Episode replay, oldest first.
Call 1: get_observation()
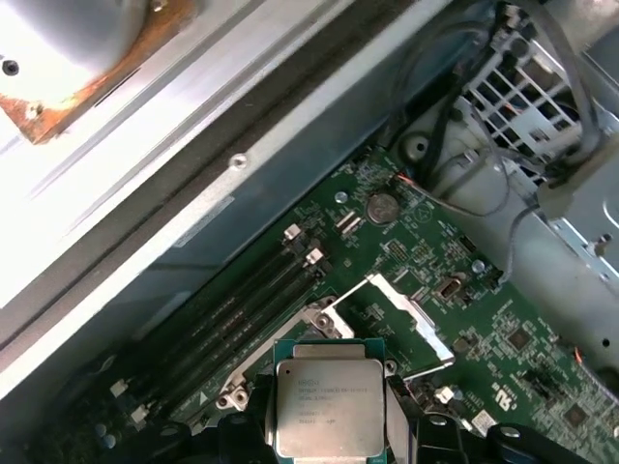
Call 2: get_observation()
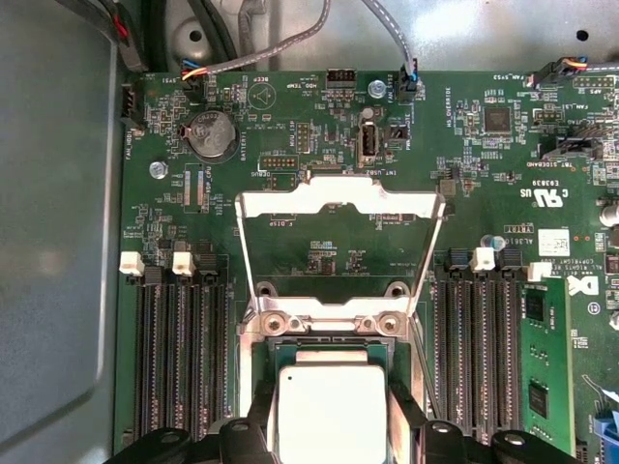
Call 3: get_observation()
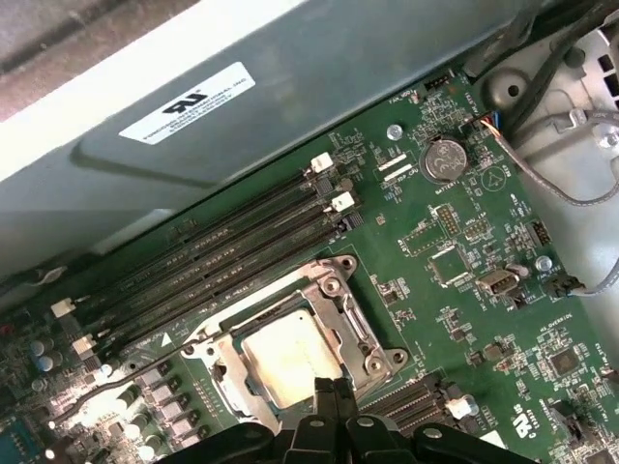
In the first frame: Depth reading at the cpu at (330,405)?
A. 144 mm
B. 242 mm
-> A. 144 mm
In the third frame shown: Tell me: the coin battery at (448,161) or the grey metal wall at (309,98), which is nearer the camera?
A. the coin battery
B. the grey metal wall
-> B. the grey metal wall
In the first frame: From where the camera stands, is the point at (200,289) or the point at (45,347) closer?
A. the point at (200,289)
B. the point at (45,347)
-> B. the point at (45,347)
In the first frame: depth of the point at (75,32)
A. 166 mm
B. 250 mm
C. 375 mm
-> B. 250 mm
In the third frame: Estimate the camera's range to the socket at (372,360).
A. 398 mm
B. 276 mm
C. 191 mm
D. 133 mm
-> C. 191 mm
